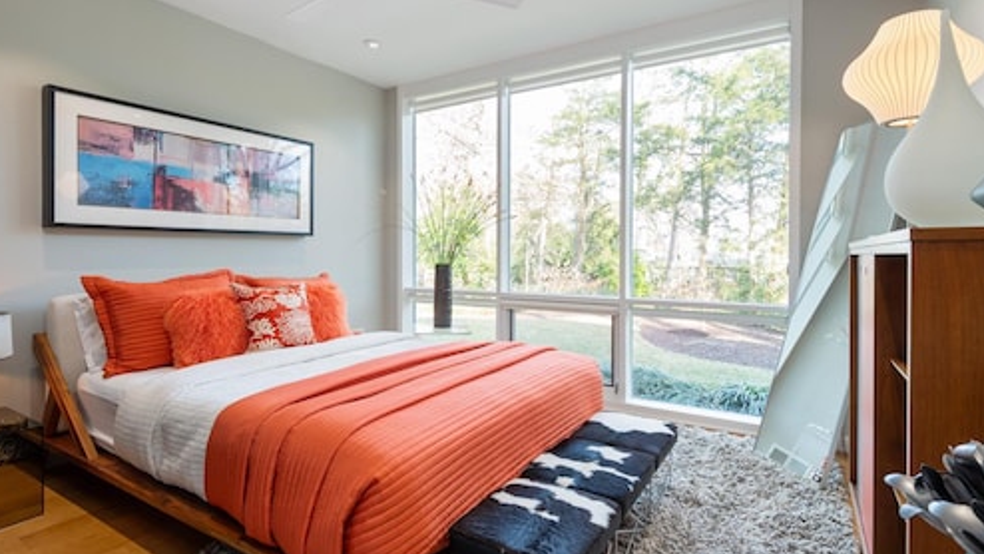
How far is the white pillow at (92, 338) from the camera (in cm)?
246.3
